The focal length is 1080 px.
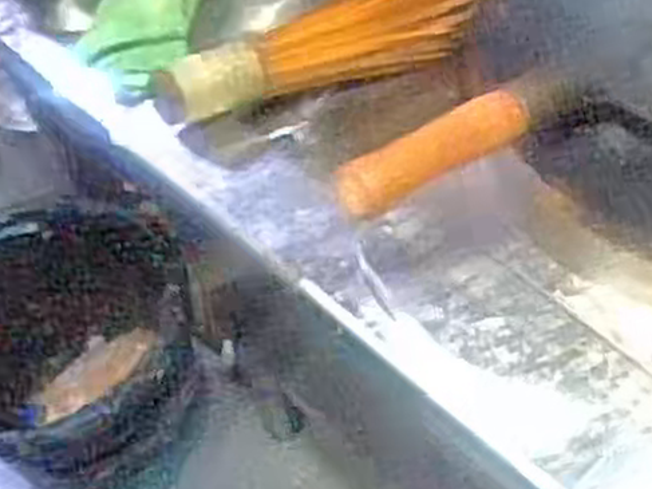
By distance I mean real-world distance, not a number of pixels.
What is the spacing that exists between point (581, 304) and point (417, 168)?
0.235 metres

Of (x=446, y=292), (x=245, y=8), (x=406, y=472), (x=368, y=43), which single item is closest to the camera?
(x=446, y=292)

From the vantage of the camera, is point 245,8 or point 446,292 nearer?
point 446,292

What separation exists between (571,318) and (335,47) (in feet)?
0.979

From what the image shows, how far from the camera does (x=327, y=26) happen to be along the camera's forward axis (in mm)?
893

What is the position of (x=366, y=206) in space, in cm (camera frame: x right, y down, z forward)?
(2.4, -2.2, 62.4)

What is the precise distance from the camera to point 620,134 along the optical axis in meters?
0.752

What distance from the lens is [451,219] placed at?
2.839ft

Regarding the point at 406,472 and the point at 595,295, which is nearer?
the point at 595,295

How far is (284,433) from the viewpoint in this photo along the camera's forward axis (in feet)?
4.873

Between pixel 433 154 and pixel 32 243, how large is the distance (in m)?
0.927

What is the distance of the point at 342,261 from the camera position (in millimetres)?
779

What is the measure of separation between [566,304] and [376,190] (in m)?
0.247

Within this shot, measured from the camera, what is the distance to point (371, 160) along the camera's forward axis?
62.0cm

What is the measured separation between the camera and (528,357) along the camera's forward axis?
725 mm

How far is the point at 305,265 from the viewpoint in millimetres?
788

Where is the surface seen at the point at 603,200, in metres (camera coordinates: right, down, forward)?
(0.200, -0.032, 0.766)

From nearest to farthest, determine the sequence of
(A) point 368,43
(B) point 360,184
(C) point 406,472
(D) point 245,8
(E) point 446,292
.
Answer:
(B) point 360,184
(E) point 446,292
(A) point 368,43
(D) point 245,8
(C) point 406,472

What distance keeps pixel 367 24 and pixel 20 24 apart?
1.041 ft

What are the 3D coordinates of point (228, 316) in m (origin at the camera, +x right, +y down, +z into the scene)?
(-0.131, 0.099, 1.486)

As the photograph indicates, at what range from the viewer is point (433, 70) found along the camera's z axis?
0.934m

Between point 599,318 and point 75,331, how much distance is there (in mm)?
875

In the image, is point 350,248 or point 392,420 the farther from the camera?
point 392,420
